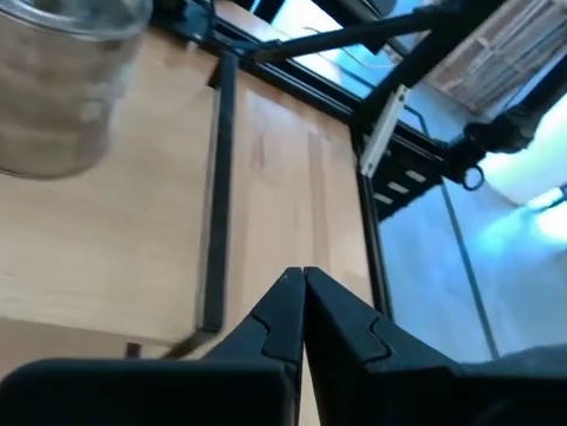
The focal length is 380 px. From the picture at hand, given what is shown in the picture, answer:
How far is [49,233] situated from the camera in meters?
0.177

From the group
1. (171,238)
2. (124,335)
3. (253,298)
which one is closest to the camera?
(124,335)

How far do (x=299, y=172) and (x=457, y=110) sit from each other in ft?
12.315

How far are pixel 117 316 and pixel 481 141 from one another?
2.449ft

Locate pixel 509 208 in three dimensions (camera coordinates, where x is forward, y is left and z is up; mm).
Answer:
(3198, -1841, 32)

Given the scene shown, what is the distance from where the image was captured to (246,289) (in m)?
0.402

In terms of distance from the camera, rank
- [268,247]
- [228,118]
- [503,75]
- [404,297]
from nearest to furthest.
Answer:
[228,118] < [268,247] < [404,297] < [503,75]

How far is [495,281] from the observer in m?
2.465

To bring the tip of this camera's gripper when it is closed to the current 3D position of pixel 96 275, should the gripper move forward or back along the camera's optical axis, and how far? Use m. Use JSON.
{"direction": "forward", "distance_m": 0.071}

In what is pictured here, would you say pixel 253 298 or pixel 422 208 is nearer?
pixel 253 298

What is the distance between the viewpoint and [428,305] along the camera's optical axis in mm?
1985

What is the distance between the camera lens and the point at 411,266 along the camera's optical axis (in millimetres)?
2077

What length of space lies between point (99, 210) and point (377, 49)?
0.865m

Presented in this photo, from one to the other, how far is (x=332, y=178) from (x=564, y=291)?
3.173 meters

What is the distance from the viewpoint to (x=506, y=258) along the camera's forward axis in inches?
106.30

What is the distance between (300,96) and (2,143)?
0.530 metres

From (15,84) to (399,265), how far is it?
2.036m

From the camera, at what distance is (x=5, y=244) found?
0.164m

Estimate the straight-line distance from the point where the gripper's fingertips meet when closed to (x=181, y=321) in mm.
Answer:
106

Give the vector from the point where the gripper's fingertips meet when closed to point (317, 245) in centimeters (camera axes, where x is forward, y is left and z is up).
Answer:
(38.7, -3.8, -2.2)

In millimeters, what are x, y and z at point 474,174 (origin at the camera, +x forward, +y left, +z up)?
(813, -395, 79)

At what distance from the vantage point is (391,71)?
0.625 meters

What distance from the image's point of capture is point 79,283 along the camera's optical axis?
174 millimetres

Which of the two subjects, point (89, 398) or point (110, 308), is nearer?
point (89, 398)

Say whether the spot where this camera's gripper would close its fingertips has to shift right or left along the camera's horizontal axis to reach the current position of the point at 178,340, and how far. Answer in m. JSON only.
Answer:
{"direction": "left", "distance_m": 0.057}

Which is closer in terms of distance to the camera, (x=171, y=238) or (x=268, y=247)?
(x=171, y=238)

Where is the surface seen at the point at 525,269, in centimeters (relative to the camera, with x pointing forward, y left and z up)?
(277.3, -170.7, -39.9)
